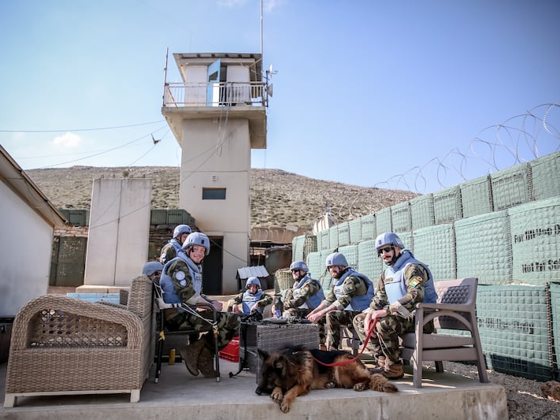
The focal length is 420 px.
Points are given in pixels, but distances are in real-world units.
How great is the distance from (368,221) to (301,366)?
21.1 ft

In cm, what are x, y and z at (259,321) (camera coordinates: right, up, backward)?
(-23, -123, -462)

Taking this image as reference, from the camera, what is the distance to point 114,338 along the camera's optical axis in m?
3.44

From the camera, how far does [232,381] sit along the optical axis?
4.23 meters

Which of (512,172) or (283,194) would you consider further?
(283,194)

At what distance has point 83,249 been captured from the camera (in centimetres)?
1729

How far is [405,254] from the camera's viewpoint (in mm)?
4544

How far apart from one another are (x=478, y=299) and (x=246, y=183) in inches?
524

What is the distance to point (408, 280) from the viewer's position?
166 inches

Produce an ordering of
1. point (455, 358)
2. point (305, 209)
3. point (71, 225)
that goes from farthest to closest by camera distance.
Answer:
1. point (305, 209)
2. point (71, 225)
3. point (455, 358)

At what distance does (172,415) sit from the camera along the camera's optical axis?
3263 millimetres

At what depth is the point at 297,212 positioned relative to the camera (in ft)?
139

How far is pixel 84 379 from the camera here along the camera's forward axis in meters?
3.29

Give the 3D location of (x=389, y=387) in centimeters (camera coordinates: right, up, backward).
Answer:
(95, -153, -364)

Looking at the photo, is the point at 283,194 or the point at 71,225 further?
the point at 283,194

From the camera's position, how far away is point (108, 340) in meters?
3.43

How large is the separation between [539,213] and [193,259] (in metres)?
4.00

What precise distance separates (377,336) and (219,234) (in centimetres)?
1360

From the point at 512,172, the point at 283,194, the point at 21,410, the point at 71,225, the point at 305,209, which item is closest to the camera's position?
the point at 21,410

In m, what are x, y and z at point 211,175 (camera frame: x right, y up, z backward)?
(-2.90, 1.46, -17.79)

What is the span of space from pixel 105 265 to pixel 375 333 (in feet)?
38.7

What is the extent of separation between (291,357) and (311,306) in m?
3.02

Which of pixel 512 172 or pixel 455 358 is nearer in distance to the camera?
pixel 455 358
